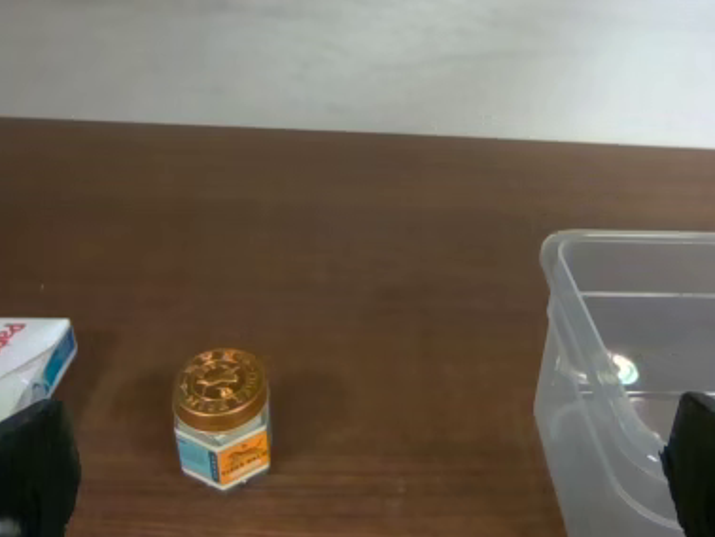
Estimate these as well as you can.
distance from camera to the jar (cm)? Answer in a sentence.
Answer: The jar sits 25 centimetres from the camera.
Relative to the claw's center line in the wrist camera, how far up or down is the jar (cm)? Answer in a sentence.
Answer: In the gripper's frame, the jar sits relative to its pointing line, up or down, at 12 centimetres down.
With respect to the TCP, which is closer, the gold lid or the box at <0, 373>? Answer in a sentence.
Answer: Among the gold lid and the box at <0, 373>, the end effector's fingertips are closer to the gold lid.
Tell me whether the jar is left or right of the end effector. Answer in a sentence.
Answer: The side of the gripper that the jar is on is the left.
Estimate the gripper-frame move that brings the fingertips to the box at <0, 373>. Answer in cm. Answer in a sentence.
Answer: The fingertips will meet the box at <0, 373> after a gripper-frame move of 18 centimetres left, 12 centimetres down and 15 centimetres forward.
